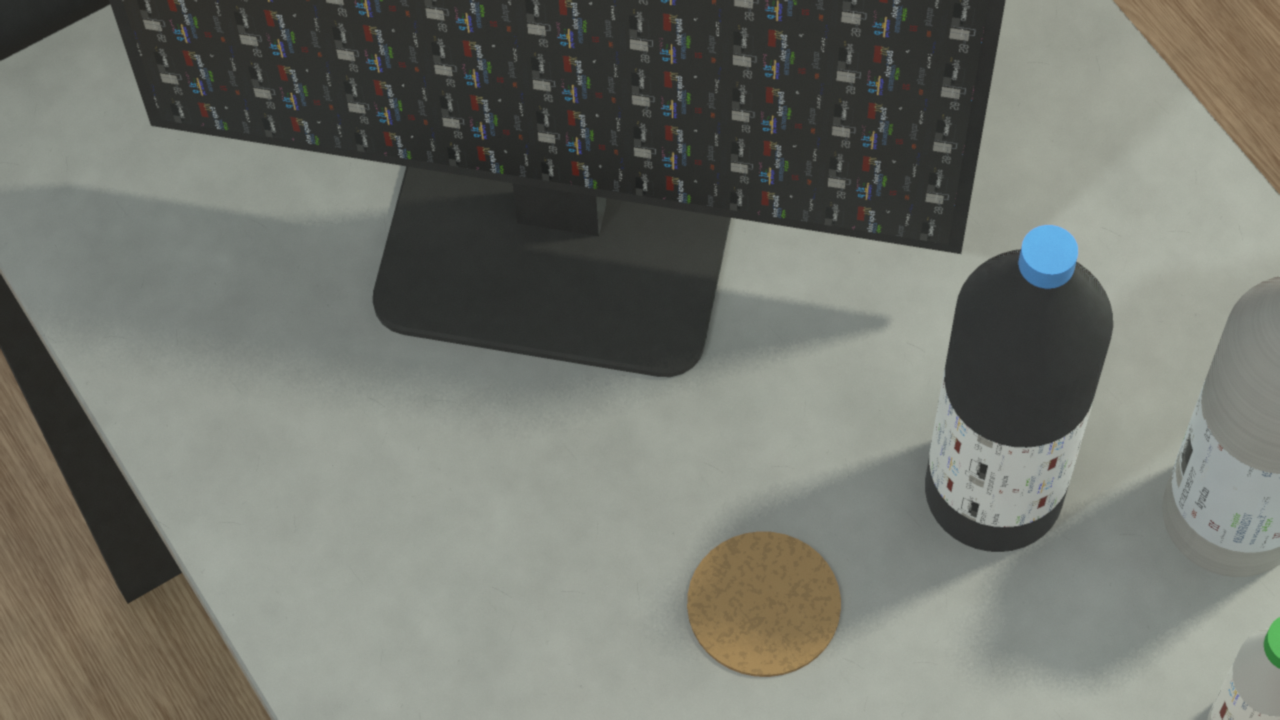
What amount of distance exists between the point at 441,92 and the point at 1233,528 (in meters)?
0.544

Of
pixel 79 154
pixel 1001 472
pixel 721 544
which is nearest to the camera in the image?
pixel 1001 472

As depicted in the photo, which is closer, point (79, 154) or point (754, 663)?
point (754, 663)

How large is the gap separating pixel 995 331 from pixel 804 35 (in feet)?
0.650

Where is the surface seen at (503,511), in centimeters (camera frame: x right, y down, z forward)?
(-8.6, 9.6, 176.8)

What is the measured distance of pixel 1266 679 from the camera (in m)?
1.582

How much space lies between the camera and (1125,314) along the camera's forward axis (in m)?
1.823

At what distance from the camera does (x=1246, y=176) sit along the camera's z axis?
186.7 centimetres

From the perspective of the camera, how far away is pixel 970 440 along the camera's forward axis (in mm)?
1629

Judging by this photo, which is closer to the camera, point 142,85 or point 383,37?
point 383,37

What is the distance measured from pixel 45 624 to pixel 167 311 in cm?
98.9

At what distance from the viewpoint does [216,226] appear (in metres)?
1.865

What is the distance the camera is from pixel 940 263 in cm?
184.2

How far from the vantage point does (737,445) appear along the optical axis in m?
1.786

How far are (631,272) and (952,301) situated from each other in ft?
0.690

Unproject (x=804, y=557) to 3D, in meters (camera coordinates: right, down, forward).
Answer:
(0.102, 0.123, 1.746)

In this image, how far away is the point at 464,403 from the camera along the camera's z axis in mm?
1803
